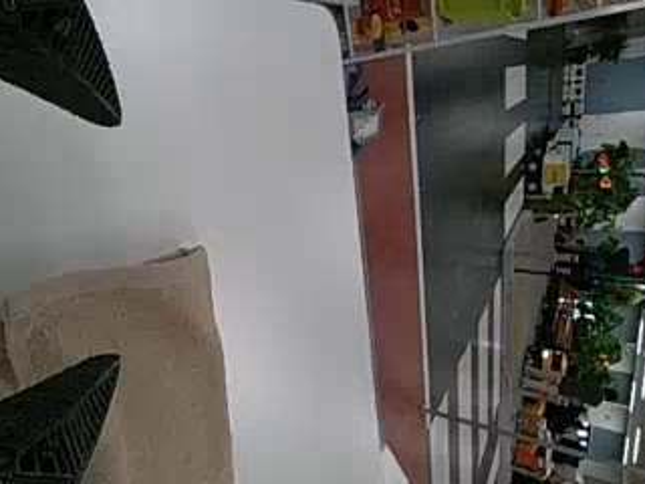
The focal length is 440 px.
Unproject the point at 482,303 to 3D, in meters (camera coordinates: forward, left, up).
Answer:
(5.523, -1.970, -0.762)

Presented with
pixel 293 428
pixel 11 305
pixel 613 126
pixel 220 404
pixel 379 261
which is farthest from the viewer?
pixel 613 126

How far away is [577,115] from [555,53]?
2.131 meters

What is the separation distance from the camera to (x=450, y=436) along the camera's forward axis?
4.563 meters

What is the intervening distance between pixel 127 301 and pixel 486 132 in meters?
5.466

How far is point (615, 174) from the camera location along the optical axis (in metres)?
8.412

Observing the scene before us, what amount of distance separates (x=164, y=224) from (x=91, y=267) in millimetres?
65

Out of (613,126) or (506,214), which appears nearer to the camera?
(506,214)

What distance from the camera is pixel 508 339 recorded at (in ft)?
23.666

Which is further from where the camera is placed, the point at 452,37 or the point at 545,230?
the point at 545,230

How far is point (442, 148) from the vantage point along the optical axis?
377.0 centimetres

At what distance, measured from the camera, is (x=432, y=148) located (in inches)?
138.87

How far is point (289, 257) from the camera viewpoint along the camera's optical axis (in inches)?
18.56

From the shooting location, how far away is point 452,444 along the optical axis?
469.3 centimetres

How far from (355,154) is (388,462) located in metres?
1.702

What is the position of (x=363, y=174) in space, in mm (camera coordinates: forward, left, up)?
(2505, -229, 384)

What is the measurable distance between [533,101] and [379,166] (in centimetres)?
703.5

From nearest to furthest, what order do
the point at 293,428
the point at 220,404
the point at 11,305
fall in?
1. the point at 11,305
2. the point at 220,404
3. the point at 293,428

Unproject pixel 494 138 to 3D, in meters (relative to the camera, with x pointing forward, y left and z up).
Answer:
(5.571, -2.142, 1.299)

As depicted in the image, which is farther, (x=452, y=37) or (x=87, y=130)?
(x=452, y=37)

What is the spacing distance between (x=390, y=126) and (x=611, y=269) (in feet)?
20.107

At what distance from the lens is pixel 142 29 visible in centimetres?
29.6

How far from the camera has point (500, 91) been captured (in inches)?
224.75
